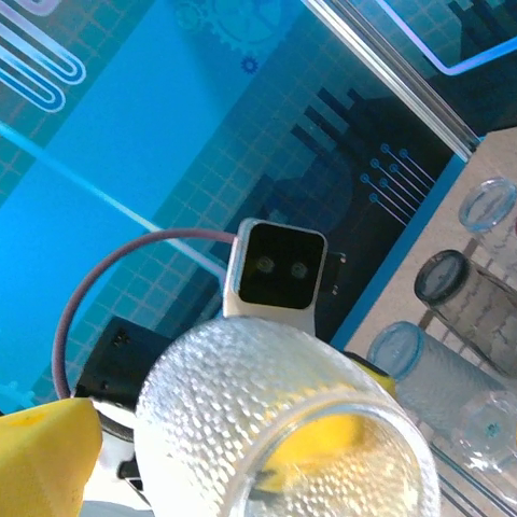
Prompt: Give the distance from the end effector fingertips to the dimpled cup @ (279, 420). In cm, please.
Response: 0.9 cm.

